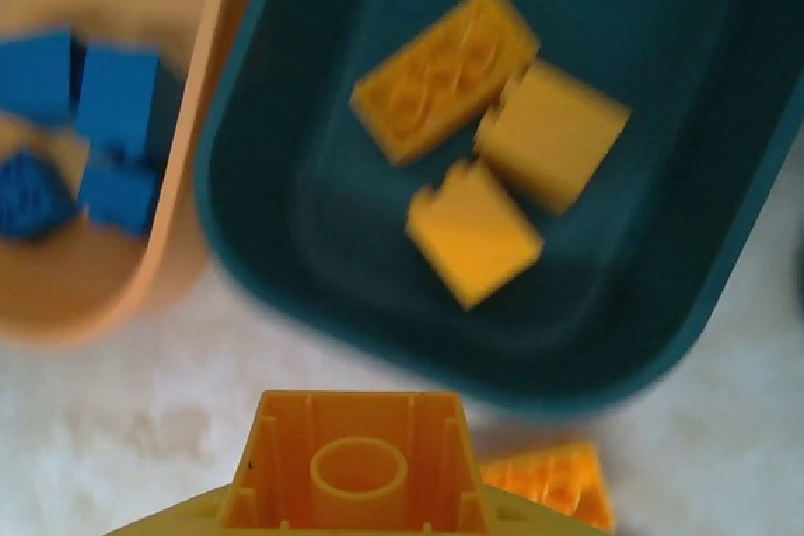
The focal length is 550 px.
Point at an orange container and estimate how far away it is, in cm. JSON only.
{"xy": [58, 290], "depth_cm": 25.5}
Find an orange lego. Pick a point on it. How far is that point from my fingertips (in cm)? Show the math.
Where the fingertips would meet: at (359, 517), depth ~ 9.3 cm
Orange lego: at (422, 94), depth ~ 21.0 cm
Ahead = object depth - fingertip depth = 21.0 - 9.3 = 11.7 cm
Right of the fingertips ~ 2.5 cm
Down from the fingertips ~ -11.8 cm
Total distance = sqrt(ahead**2 + right**2 + down**2) = sqrt(11.7**2 + 2.5**2 + (-11.8)**2) = 16.8 cm
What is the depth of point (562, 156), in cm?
19.1
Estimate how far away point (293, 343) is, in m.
0.24
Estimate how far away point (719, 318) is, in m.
0.21
